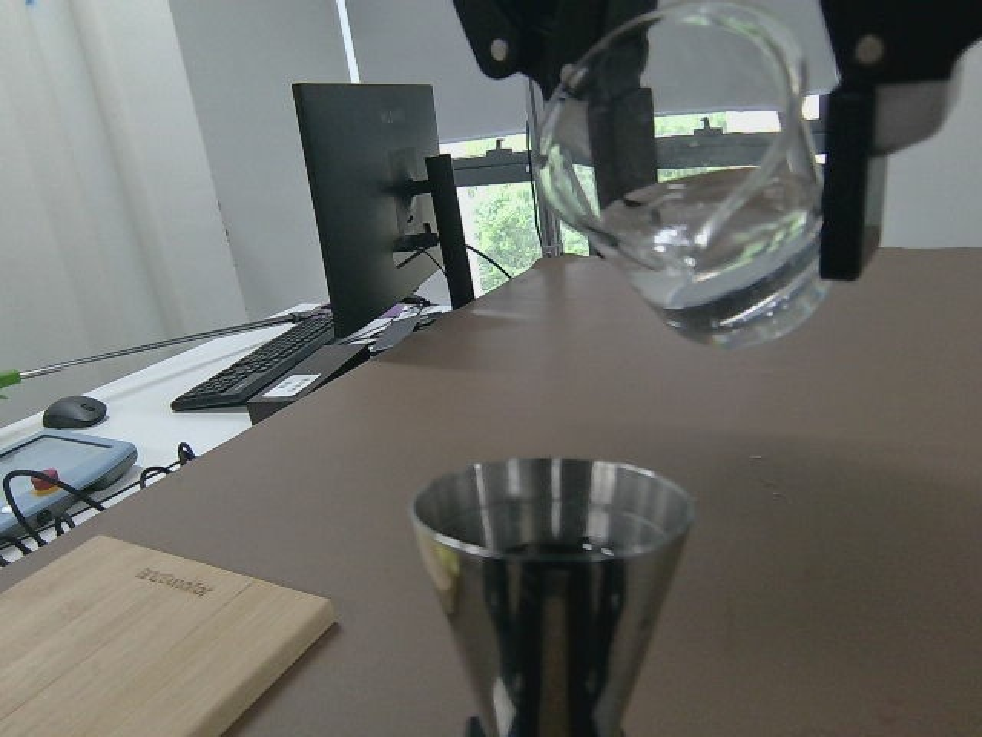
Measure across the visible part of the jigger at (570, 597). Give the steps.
True span: about 3.4 cm
Opposite edges: (436, 597), (666, 597)
Span in pixels = 666 - 436 = 230 px
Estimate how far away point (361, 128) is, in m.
0.98
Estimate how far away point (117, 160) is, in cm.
233.2
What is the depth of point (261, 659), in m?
0.39
